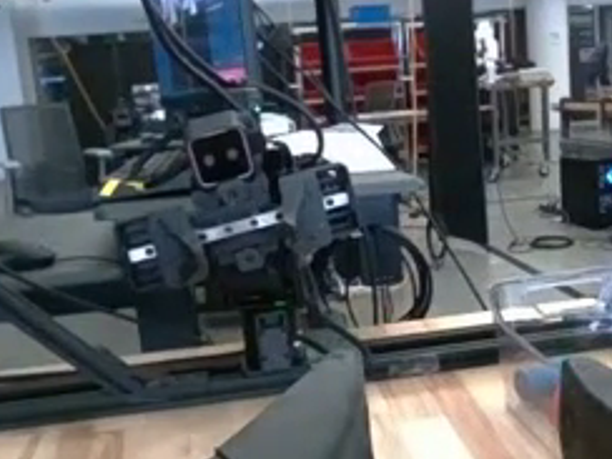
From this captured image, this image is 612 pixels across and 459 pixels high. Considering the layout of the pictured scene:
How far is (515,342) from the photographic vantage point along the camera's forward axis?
74.0 centimetres

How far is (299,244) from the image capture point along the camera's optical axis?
0.612 metres

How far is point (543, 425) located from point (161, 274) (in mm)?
334

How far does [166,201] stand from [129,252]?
0.047 metres

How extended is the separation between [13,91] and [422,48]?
2.369 metres

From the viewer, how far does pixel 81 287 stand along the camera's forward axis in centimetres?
110.1

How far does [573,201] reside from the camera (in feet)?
16.186

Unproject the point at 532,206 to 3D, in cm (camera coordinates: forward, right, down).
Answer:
(501.3, 143.5, -14.0)

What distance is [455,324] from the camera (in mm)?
881

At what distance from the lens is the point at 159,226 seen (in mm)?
611

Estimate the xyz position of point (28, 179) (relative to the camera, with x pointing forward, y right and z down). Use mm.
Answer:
(4796, -1543, -279)

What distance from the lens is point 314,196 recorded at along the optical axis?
2.051ft

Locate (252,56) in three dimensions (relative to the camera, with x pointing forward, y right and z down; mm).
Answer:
(1028, -63, -213)

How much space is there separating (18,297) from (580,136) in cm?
484.0

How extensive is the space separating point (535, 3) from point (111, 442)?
493.3 centimetres

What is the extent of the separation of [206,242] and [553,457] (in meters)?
0.311

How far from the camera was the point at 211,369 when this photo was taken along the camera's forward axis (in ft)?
2.763

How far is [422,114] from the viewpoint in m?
4.952
